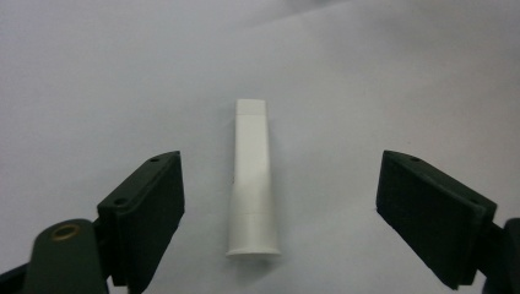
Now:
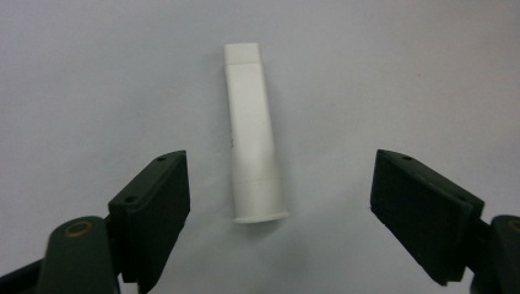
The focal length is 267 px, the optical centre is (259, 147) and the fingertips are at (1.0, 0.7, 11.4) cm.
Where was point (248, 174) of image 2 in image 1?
[244, 207]
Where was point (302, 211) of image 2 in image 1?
[295, 258]
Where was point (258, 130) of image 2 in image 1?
[258, 169]
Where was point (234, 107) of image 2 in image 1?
[239, 148]
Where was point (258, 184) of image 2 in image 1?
[253, 217]
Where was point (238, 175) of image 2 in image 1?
[235, 209]
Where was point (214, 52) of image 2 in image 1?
[227, 107]
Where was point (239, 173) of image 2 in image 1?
[236, 206]
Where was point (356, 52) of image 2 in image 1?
[352, 118]
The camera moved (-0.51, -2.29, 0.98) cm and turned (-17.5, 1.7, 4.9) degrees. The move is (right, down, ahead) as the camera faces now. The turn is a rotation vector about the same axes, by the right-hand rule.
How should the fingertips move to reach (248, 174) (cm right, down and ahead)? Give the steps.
Same point in image 1: (244, 207)
Lens distortion: small
Corrected for the turn = (244, 207) rotated by (17.5, -1.7, -4.9) degrees = (238, 126)
Shift in y = 126 - 174 = -48 px
Pixels from centre = 126 - 147 = -21 px
Depth = (focal length · move down - pixels from centre · move ahead) / shift = (267 · (-2.29) - (-21) · 0.98) / (-48) = (-611.43 - (-20.58)) / (-48) = -590.85 / (-48) = 12.3 cm
Right of the camera = (x - centre x) · depth / focal length = (248 - 259) · 12.3 / 267 = -0.5 cm
Down from the camera = (y - centre y) · depth / focal length = (174 - 147) · 12.3 / 267 = 1.2 cm
From the fingertips = (right, down, depth) - fingertips = (-0.5, 1.2, 12.3) - (1.0, 0.7, 11.4) = (-1.5, 0.5, 0.9) cm
Is that point where the fingertips would close? maybe
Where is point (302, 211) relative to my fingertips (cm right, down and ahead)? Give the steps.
Same point in image 1: (295, 258)
Lens distortion: small
Corrected for the turn = (295, 258) rotated by (17.5, -1.7, -4.9) degrees = (290, 168)
Shift in y = 168 - 211 = -43 px
Pixels from centre = 168 - 147 = 21 px
Depth = (focal length · move down - pixels from centre · move ahead) / shift = (267 · (-2.29) - 21 · 0.98) / (-43) = (-611.43 - 20.58) / (-43) = -632.01 / (-43) = 14.7 cm
Right of the camera = (x - centre x) · depth / focal length = (302 - 259) · 14.7 / 267 = 2.4 cm
Down from the camera = (y - centre y) · depth / focal length = (211 - 147) · 14.7 / 267 = 3.5 cm
From the fingertips = (right, down, depth) - fingertips = (2.4, 3.5, 14.7) - (1.0, 0.7, 11.4) = (1.4, 2.8, 3.3) cm
Is that point where the fingertips would close? no
